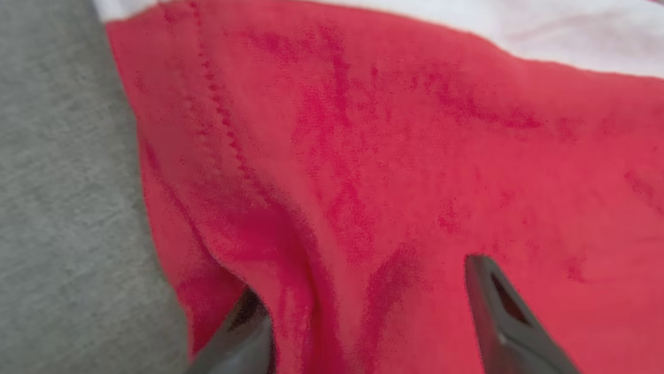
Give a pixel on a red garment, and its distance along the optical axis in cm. column 487, row 138, 12.5cm
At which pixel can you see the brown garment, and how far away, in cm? I don't see a brown garment.
